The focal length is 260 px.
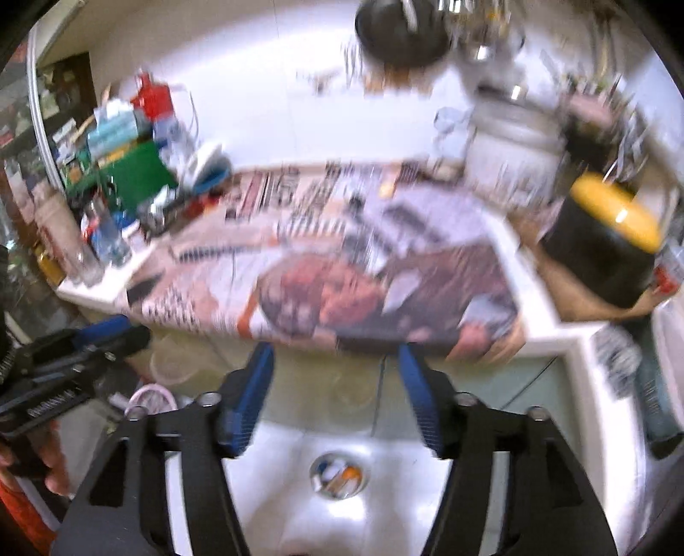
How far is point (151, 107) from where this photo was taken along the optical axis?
0.532m

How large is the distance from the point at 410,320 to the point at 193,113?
86.1cm

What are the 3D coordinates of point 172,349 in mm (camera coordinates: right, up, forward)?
(-410, -170, 564)

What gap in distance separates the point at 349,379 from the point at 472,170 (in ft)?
1.695

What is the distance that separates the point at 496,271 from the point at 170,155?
82.2cm

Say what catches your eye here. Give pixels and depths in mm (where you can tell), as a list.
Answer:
- counter [107, 282]
- yellow lid [617, 209]
- white pot [513, 145]: 369 mm
- green box [137, 164]: 519 mm

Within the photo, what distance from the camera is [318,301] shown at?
36.8cm

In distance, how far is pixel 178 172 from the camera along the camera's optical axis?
1.976 ft

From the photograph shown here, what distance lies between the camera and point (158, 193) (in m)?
0.612

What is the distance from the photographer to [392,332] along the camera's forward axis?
319mm

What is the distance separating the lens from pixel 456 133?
579mm

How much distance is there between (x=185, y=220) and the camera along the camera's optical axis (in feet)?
2.008

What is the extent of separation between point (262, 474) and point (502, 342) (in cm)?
93.8

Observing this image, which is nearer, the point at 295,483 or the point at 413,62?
the point at 413,62

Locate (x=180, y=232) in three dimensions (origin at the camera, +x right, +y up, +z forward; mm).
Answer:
(-387, 125, 573)

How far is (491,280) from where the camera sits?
0.358 meters

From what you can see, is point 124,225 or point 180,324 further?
point 124,225

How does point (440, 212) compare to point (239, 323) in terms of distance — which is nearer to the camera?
point (239, 323)
